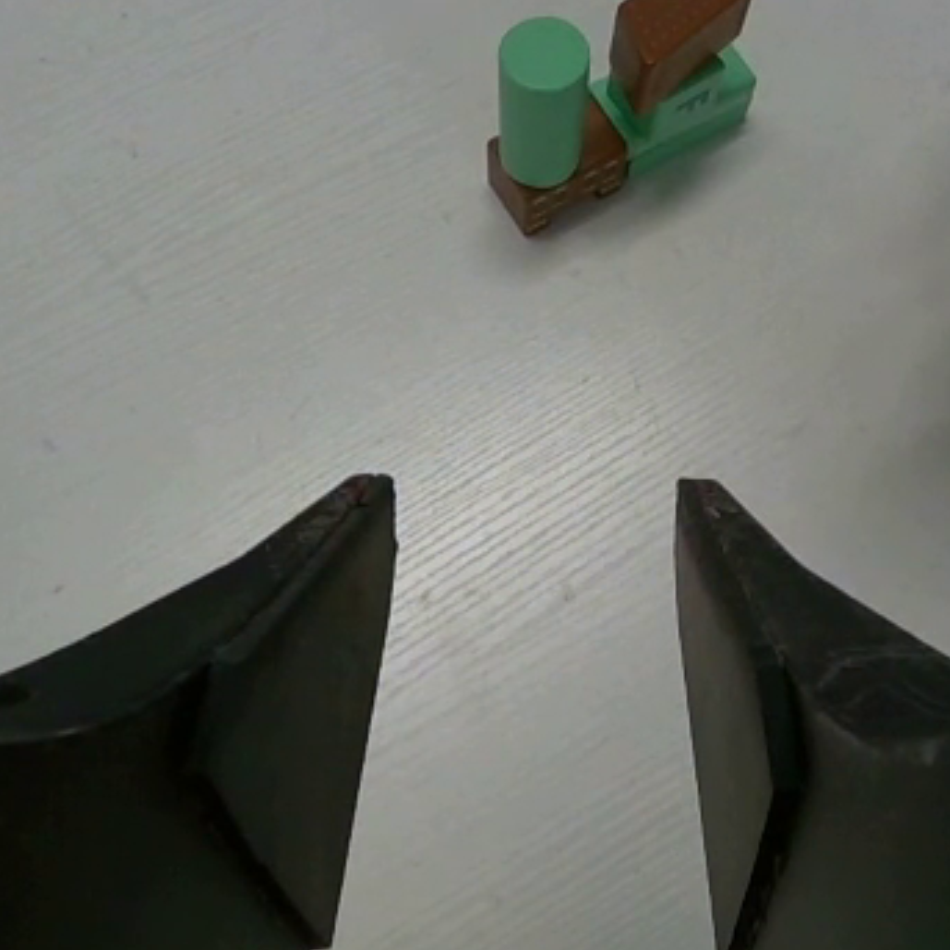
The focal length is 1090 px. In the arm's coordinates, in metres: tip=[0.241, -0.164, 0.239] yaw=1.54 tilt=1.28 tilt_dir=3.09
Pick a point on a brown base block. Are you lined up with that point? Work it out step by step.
Brown base block: at (563, 198)
Where the gripper would land, going straight down: (501, 691)
Gap right in the picture ≈ 0.018 m
Gap up in the picture ≈ 0.177 m
Picture right, in the arm's axes = (cos(yaw), sin(yaw)) = (cos(1.54), sin(1.54)) = (0.031, 1.000)
Picture up, in the arm's axes = (-sin(yaw), cos(yaw)) = (-1.000, 0.031)
Move = gap right × picture right + gap up × picture up = 0.018 × (0.031, 1.000) + 0.177 × (-1.000, 0.031) = (-0.176, 0.023) m
Target = tip + move = (0.241, -0.164) + (-0.176, 0.023) = (0.065, -0.141) m
Length of the move = √((-0.176)² + 0.023²) = 0.177 m
Lined up (within 0.02 m)? 0.177 ≥ 0.02, so no
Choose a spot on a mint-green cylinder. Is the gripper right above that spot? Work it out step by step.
Mint-green cylinder: at (541, 92)
Where the gripper would land, going straight down: (501, 691)
Gap right in the picture ≈ 0.006 m
Gap up in the picture ≈ 0.171 m
Picture right, in the arm's axes = (cos(yaw), sin(yaw)) = (cos(1.54), sin(1.54)) = (0.031, 1.000)
Picture up, in the arm's axes = (-sin(yaw), cos(yaw)) = (-1.000, 0.031)
Move = gap right × picture right + gap up × picture up = 0.006 × (0.031, 1.000) + 0.171 × (-1.000, 0.031) = (-0.171, 0.011) m
Target = tip + move = (0.241, -0.164) + (-0.171, 0.011) = (0.070, -0.153) m
Length of the move = √((-0.171)² + 0.011²) = 0.171 m
Lined up (within 0.02 m)? 0.171 ≥ 0.02, so no
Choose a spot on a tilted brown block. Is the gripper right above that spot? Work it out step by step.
Tilted brown block: at (688, 15)
Where the gripper would land, going straight down: (501, 691)
Gap right in the picture ≈ 0.053 m
Gap up in the picture ≈ 0.202 m
Picture right, in the arm's axes = (cos(yaw), sin(yaw)) = (cos(1.54), sin(1.54)) = (0.031, 1.000)
Picture up, in the arm's axes = (-sin(yaw), cos(yaw)) = (-1.000, 0.031)
Move = gap right × picture right + gap up × picture up = 0.053 × (0.031, 1.000) + 0.202 × (-1.000, 0.031) = (-0.200, 0.059) m
Target = tip + move = (0.241, -0.164) + (-0.200, 0.059) = (0.041, -0.105) m
Length of the move = √((-0.200)² + 0.059²) = 0.209 m
Lined up (within 0.02 m)? 0.209 ≥ 0.02, so no
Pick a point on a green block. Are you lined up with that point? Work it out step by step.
Green block: at (699, 117)
Where the gripper would land, going straight down: (501, 691)
Gap right in the picture ≈ 0.068 m
Gap up in the picture ≈ 0.206 m
Picture right, in the arm's axes = (cos(yaw), sin(yaw)) = (cos(1.54), sin(1.54)) = (0.031, 1.000)
Picture up, in the arm's axes = (-sin(yaw), cos(yaw)) = (-1.000, 0.031)
Move = gap right × picture right + gap up × picture up = 0.068 × (0.031, 1.000) + 0.206 × (-1.000, 0.031) = (-0.204, 0.074) m
Target = tip + move = (0.241, -0.164) + (-0.204, 0.074) = (0.037, -0.090) m
Length of the move = √((-0.204)² + 0.074²) = 0.217 m
Lined up (within 0.02 m)? 0.217 ≥ 0.02, so no
